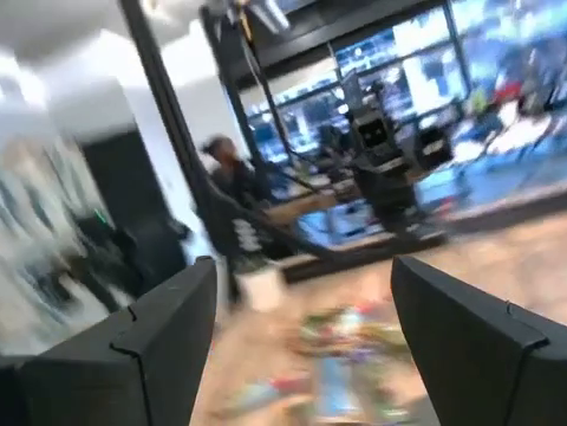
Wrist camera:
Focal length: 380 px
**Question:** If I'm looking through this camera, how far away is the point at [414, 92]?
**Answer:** approximately 4.57 m

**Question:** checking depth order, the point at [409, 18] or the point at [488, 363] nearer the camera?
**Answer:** the point at [488, 363]

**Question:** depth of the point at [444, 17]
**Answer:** approximately 4.32 m

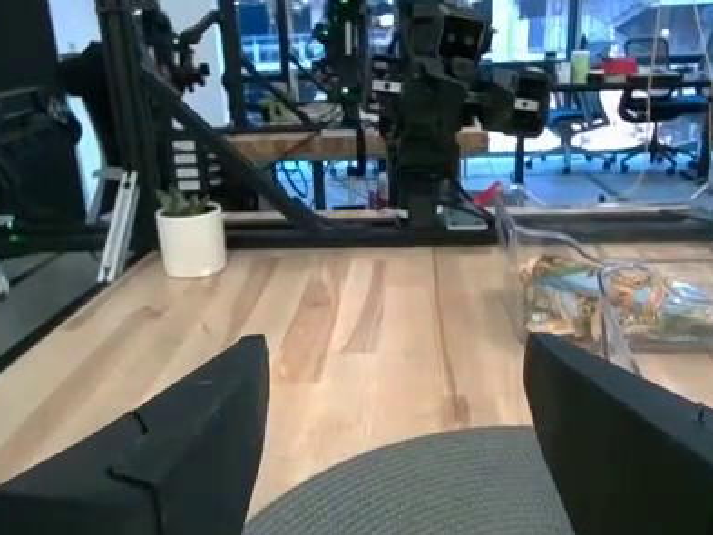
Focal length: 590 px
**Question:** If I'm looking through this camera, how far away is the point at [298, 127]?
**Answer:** approximately 1.86 m

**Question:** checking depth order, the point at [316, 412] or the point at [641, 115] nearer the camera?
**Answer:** the point at [316, 412]

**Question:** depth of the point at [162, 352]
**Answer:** approximately 0.52 m

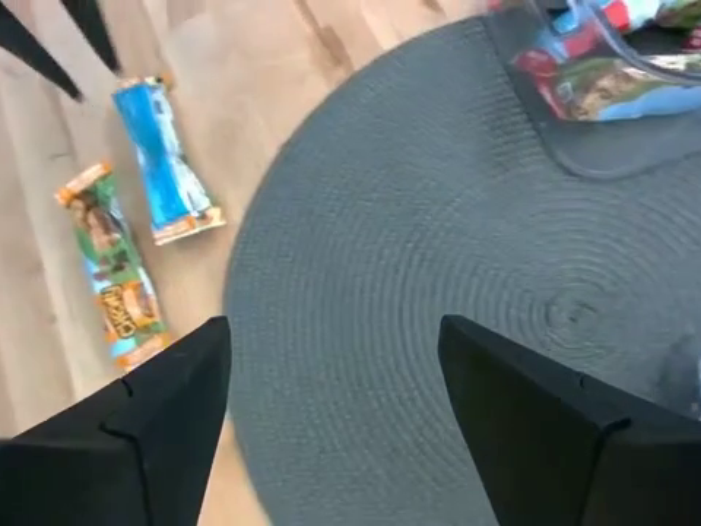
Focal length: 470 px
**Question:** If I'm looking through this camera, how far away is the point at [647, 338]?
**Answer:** approximately 0.24 m

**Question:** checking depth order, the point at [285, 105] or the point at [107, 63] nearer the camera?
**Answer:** the point at [107, 63]

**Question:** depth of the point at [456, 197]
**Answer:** approximately 0.27 m

